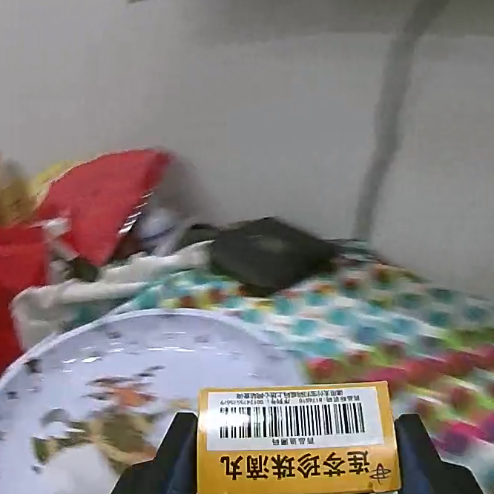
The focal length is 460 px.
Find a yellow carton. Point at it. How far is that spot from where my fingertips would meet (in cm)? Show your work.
Where the fingertips would meet: at (300, 433), depth: about 12.9 cm
Yellow carton: at (280, 441), depth: about 10.6 cm
Ahead = object depth - fingertip depth = 10.6 - 12.9 = -2.3 cm
Right of the fingertips: about -0.5 cm
Down from the fingertips: about -0.4 cm
Distance = sqrt(ahead^2 + right^2 + down^2) = sqrt((-2.3)^2 + (-0.5)^2 + (-0.4)^2) = 2.4 cm
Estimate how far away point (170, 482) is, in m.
0.09
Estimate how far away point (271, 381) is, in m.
0.32
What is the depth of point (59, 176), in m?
0.61
